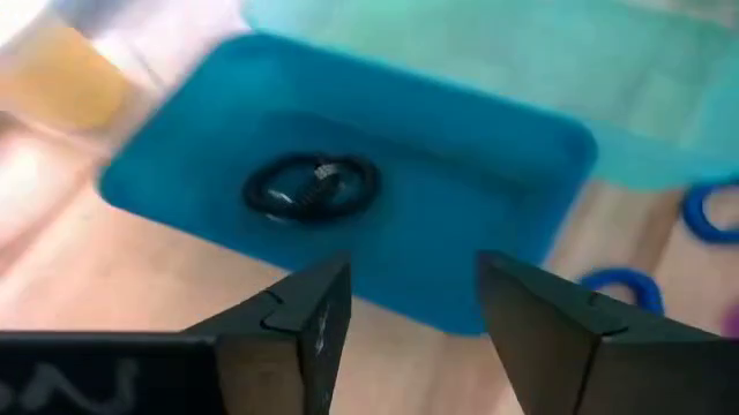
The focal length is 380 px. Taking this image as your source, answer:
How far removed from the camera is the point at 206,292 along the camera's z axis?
0.729 feet

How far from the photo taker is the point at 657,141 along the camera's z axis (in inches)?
9.87

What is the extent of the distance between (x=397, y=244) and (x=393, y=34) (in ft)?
0.536

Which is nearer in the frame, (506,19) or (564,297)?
(564,297)

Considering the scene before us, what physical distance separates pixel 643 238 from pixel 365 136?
0.191 meters

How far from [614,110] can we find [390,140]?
0.520 feet

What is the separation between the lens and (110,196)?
214 millimetres

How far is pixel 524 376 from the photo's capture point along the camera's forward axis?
0.066 meters

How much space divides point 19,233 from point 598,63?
0.408 m

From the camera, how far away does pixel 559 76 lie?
0.266 m

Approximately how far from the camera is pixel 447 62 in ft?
0.887

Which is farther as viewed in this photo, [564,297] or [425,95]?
[425,95]

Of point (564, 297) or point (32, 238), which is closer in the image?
point (564, 297)

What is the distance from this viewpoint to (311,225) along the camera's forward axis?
23.4cm

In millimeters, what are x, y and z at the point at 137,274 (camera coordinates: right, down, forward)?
(-143, 38, 226)

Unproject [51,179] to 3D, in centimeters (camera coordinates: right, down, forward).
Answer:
(-21.4, -2.2, 24.6)

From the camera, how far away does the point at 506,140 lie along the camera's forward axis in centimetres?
22.9
